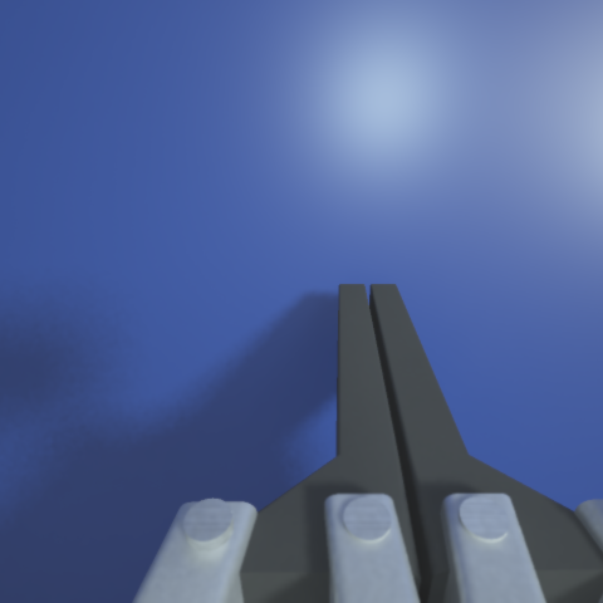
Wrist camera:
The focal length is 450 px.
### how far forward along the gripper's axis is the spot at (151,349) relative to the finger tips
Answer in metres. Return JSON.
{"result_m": 0.008}

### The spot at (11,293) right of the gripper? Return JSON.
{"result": false}

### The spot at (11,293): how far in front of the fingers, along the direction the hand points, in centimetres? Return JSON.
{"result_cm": 1.7}

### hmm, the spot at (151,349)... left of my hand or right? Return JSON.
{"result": "left"}

